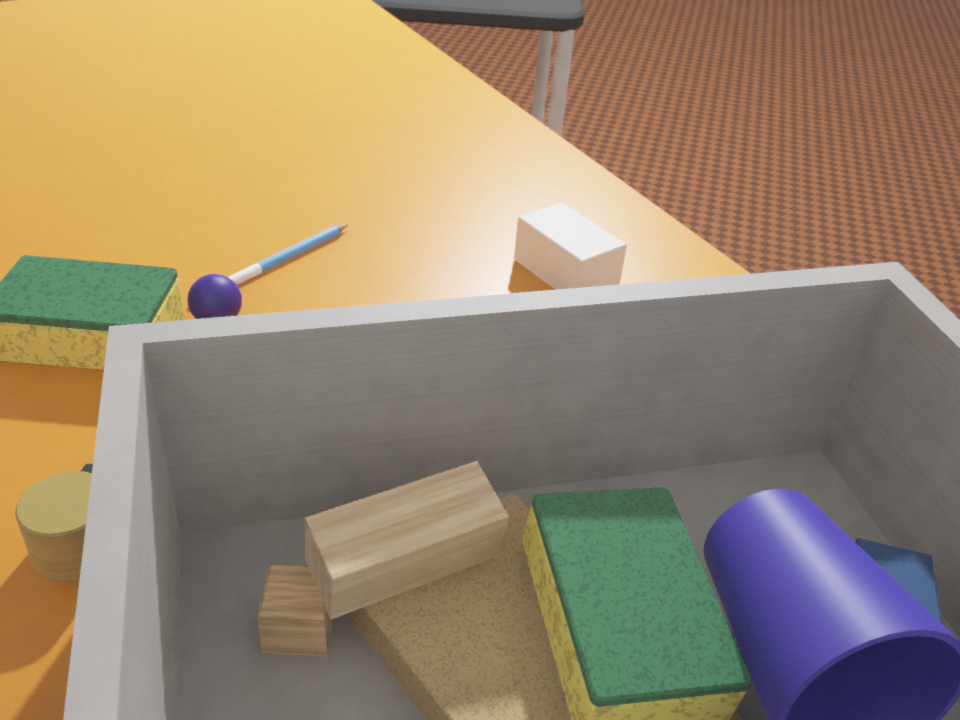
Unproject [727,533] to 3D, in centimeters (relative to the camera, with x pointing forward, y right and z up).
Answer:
(38.6, 10.2, -7.1)

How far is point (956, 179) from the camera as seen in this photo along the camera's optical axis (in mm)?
2223

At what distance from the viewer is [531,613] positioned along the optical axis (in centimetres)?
40.7

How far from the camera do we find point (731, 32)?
295.8cm

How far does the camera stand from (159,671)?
0.345m

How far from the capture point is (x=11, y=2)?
3.398ft

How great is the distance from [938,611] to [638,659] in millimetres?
145

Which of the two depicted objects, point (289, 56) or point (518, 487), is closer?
point (518, 487)

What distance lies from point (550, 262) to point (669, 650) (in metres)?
0.342

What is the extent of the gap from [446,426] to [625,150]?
6.197ft

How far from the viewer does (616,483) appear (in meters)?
0.505

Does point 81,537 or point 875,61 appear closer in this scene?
point 81,537

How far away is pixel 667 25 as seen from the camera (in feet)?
9.750

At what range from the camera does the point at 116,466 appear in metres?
0.331

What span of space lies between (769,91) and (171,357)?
249.3 centimetres

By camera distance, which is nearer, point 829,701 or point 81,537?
point 829,701

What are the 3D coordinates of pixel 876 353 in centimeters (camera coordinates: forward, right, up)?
(48.0, 20.3, 0.3)
